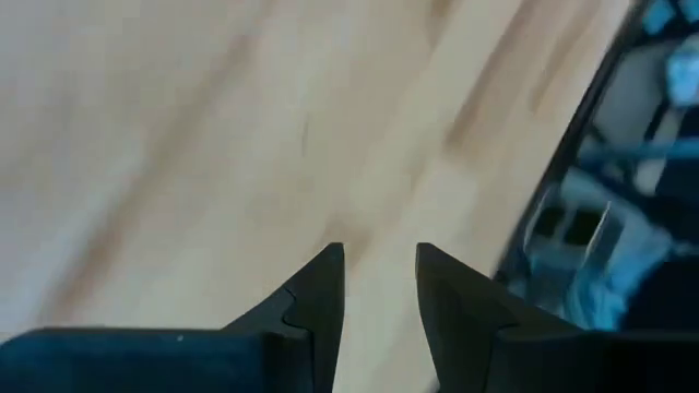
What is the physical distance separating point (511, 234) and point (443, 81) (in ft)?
0.410

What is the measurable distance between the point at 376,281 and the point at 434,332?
0.133m

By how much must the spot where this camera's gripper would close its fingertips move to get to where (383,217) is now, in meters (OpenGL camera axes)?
(0.009, 0.008, -0.108)

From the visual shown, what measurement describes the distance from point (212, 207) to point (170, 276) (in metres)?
0.038

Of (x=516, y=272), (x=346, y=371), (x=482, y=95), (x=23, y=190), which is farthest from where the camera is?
(x=516, y=272)

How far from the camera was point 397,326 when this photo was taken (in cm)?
22.9

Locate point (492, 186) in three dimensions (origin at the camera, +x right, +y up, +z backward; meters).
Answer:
(0.100, 0.009, -0.252)

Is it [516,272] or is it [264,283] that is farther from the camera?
[516,272]

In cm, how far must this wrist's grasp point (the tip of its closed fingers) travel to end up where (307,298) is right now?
4.5

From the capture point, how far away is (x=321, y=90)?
193 millimetres

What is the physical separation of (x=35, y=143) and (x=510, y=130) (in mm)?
270

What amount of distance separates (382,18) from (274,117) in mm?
88

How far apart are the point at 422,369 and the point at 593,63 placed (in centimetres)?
27.7

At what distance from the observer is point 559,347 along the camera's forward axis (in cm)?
4.5

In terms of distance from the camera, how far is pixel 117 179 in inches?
6.20

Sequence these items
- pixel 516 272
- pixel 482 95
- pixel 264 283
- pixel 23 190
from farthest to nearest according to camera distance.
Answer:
pixel 516 272
pixel 482 95
pixel 264 283
pixel 23 190

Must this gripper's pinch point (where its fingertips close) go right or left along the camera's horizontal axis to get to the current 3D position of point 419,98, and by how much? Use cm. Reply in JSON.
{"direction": "right", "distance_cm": 3.2}

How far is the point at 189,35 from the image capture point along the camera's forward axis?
0.538 ft

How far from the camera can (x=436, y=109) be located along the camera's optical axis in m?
0.226

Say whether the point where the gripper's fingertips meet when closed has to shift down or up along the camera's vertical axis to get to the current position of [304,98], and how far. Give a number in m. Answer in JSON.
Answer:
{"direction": "up", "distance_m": 0.073}

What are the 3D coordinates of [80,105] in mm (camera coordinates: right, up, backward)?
(-116, 40, -149)

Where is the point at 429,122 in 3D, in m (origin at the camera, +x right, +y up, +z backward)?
(0.049, 0.049, -0.225)

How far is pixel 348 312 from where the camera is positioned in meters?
0.213

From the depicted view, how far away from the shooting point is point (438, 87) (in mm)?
225

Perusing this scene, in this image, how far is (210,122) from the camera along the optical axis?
0.171 meters

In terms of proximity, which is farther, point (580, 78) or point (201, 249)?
point (580, 78)

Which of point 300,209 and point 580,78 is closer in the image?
point 300,209
